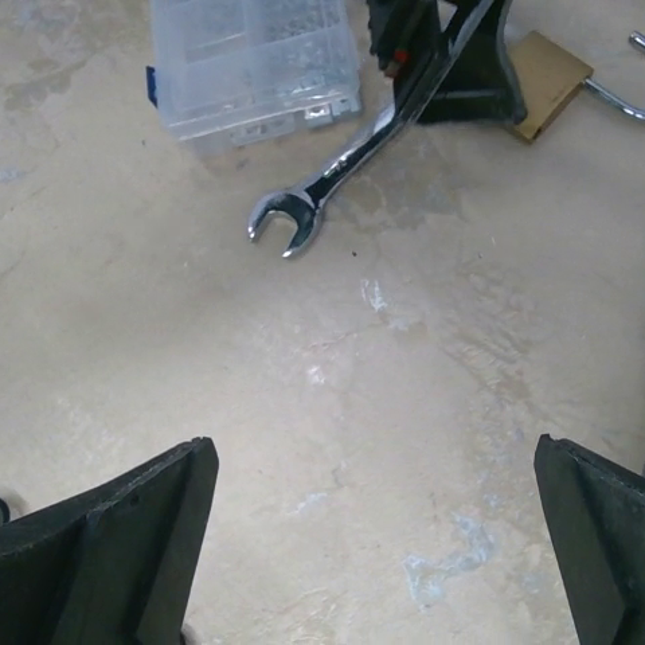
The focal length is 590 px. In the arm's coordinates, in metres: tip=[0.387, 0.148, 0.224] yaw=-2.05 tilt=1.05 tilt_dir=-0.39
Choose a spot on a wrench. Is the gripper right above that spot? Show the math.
Wrench: pixel (300, 202)
Spot straight below the gripper: (430, 498)
Offset right in the picture ≈ -0.080 m
Offset up in the picture ≈ 0.194 m
Picture right, in the arm's axes = (cos(yaw), sin(yaw)) = (cos(-2.05), sin(-2.05)) = (-0.461, -0.887)
Picture up, in the arm's axes = (-sin(yaw), cos(yaw)) = (0.887, -0.461)
Move = offset right · picture right + offset up · picture up = -0.080 · (-0.461, -0.887) + 0.194 · (0.887, -0.461) = (0.209, -0.018) m
Goal = tip + move = (0.387, 0.148) + (0.209, -0.018) = (0.596, 0.130) m
Length of the move = √(0.209² + (-0.018)²) = 0.210 m
Lined up (within 0.02 m)? 0.210 ≥ 0.02, so no
